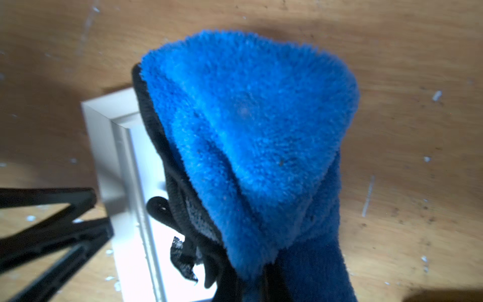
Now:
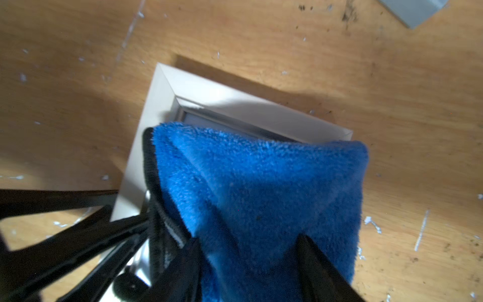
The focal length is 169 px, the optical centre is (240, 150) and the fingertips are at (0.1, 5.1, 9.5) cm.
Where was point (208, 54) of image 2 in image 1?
[157, 41]
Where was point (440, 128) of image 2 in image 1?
[381, 93]
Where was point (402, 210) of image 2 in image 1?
[348, 177]
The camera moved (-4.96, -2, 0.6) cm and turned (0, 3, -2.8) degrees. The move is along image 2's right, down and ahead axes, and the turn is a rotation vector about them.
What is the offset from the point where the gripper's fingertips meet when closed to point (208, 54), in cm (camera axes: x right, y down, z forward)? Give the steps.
In image 1: (157, 41)
Lens distortion: small
With the camera's turn undone = (157, 41) rotated by (0, -3, 2.8) degrees = (151, 34)
Shift in x = 151 − 208 = -57 px
Pixels from centre = 151 − 240 = -89 px
Depth = (focal length × move right − pixels from centre × move ahead) / shift = (169 × (-4.96) − (-89) × 0.6) / (-57) = (-838.24 − (-53.4)) / (-57) = -784.84 / (-57) = 13.8 cm
Right of the camera ≈ -2.7 cm
Down from the camera ≈ -7.3 cm
Offset = (right, down, depth) − fingertips = (-2.7, -7.3, 13.8) − (0.1, 5.1, 9.5) = (-2.8, -12.4, 4.3) cm
If I closed now, would that point be between the fingertips? no
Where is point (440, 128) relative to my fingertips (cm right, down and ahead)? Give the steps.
In image 1: (381, 93)
Lens distortion: small
With the camera's turn undone = (381, 93) rotated by (0, -3, 2.8) degrees = (369, 102)
Shift in x = 369 − 440 = -71 px
Pixels from centre = 369 − 240 = 129 px
Depth = (focal length × move right − pixels from centre × move ahead) / shift = (169 × (-4.96) − 129 × 0.6) / (-71) = (-838.24 − 77.4) / (-71) = -915.64 / (-71) = 12.9 cm
Right of the camera = (x − centre x) × depth / focal length = (440 − 240) × 12.9 / 169 = 15.3 cm
Down from the camera = (y − centre y) × depth / focal length = (128 − 150) × 12.9 / 169 = -1.7 cm
Offset = (right, down, depth) − fingertips = (15.3, -1.7, 12.9) − (0.1, 5.1, 9.5) = (15.2, -6.8, 3.4) cm
If I closed now, would that point be between the fingertips? no
